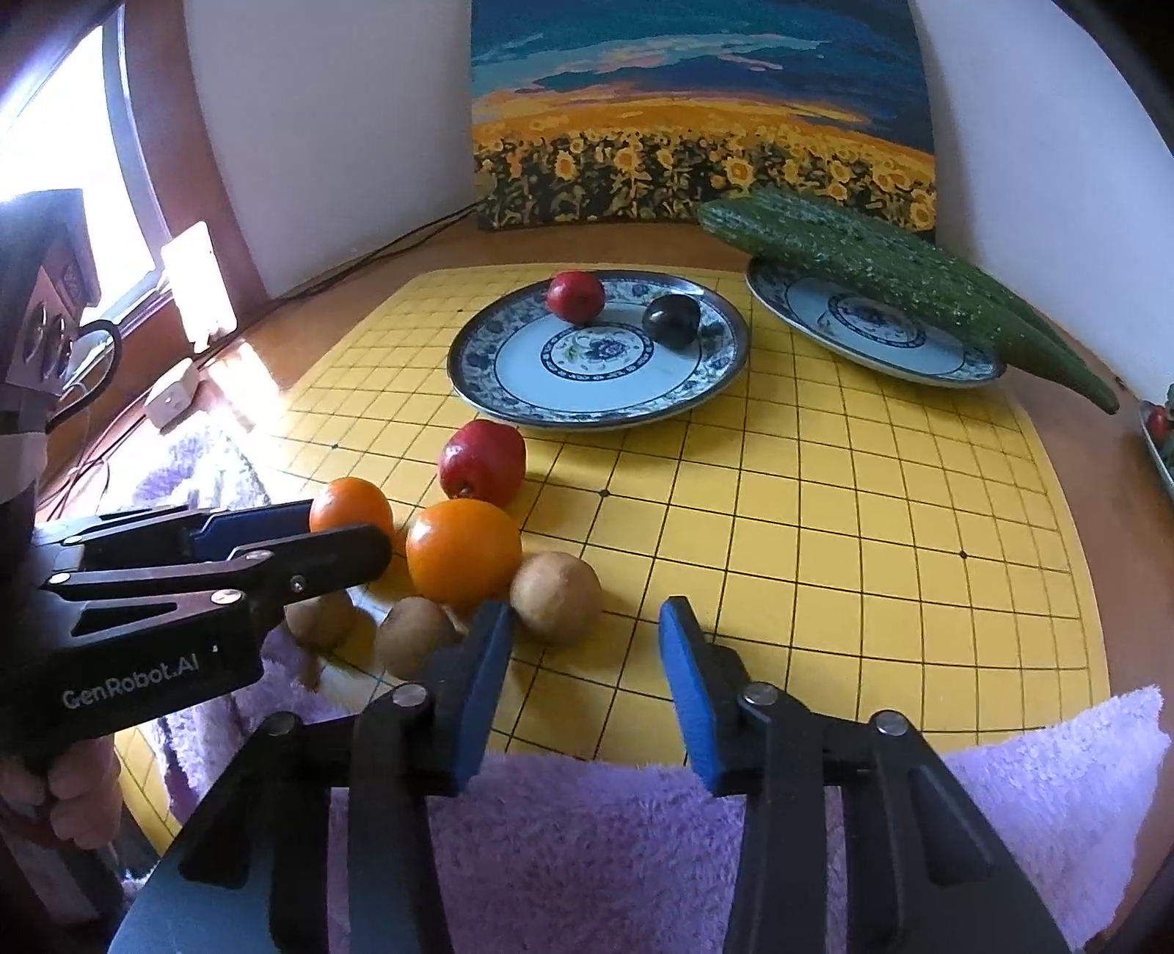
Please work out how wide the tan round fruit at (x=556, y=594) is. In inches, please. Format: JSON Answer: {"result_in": 0.9}
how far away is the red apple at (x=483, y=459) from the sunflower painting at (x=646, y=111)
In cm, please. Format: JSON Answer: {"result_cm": 41.1}
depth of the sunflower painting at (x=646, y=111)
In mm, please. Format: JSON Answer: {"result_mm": 321}
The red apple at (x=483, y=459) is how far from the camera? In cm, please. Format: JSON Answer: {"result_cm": 14.5}
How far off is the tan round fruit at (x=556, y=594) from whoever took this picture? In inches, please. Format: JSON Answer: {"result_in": 4.5}
